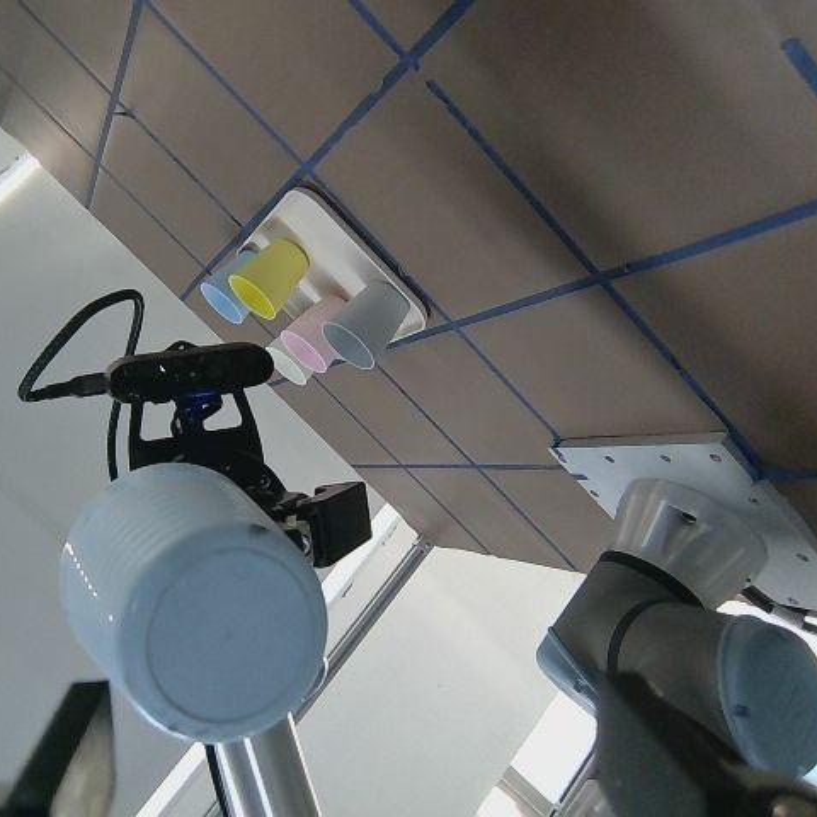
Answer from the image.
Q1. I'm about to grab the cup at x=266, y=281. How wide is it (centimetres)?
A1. 6.3 cm

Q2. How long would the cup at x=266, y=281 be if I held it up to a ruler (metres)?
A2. 0.102 m

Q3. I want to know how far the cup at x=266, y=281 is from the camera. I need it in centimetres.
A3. 97.6 cm

